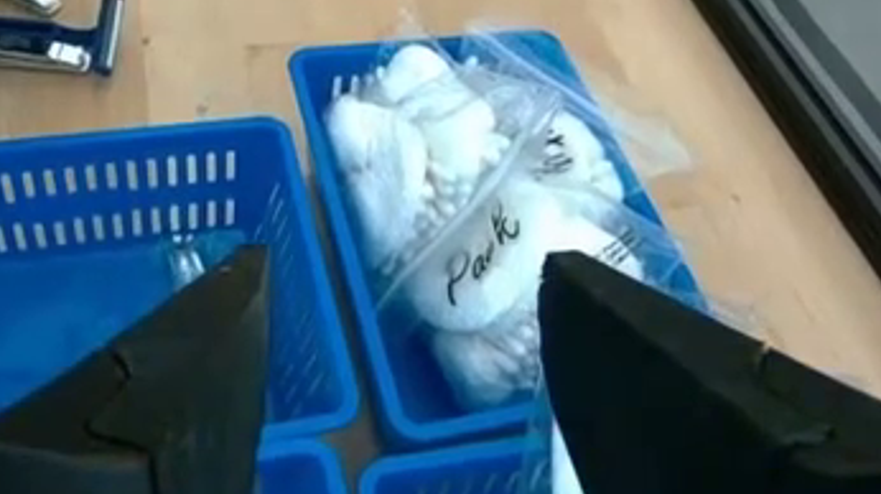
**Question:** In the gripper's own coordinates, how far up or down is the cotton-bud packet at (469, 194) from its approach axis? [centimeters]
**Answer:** Move the gripper 5.6 centimeters down.

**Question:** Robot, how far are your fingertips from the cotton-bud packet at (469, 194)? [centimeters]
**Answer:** 16.4 centimeters away.

